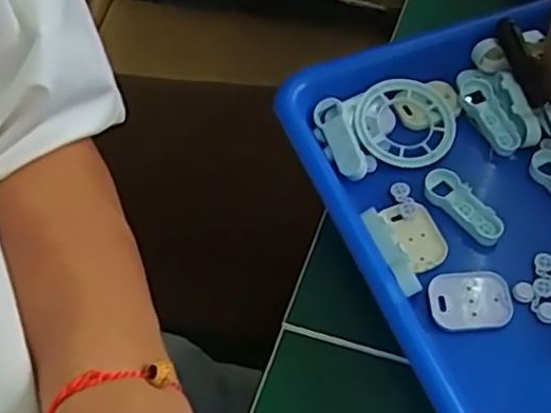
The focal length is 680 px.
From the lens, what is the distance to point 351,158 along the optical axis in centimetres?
37.8

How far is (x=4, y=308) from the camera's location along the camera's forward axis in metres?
0.25

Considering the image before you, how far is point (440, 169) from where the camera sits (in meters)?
0.37

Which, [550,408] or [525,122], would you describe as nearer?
[550,408]

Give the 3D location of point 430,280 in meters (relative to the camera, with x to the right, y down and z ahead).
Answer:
(0.077, 0.037, 0.333)

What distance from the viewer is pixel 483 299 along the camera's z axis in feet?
1.08

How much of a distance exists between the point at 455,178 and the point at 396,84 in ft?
0.23

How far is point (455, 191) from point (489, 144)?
0.143 ft

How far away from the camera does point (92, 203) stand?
0.31m

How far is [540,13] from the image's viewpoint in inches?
15.52

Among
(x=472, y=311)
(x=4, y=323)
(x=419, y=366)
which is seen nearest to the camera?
(x=4, y=323)

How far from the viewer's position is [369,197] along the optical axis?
0.37 meters

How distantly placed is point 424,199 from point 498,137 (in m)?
0.06

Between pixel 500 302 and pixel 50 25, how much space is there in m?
0.24

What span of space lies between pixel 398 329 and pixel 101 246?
0.13 meters

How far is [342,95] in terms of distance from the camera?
395 mm

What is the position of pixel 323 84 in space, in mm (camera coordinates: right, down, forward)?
(28, -70, 390)

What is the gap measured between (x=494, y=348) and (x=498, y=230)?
2.46 inches

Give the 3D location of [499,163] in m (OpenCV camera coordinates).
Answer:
(0.129, -0.025, 0.381)

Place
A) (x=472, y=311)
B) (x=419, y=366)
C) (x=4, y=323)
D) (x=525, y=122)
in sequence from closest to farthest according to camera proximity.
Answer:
(x=4, y=323), (x=419, y=366), (x=472, y=311), (x=525, y=122)

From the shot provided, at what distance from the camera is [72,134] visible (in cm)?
31.6

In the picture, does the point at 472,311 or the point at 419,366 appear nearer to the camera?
the point at 419,366
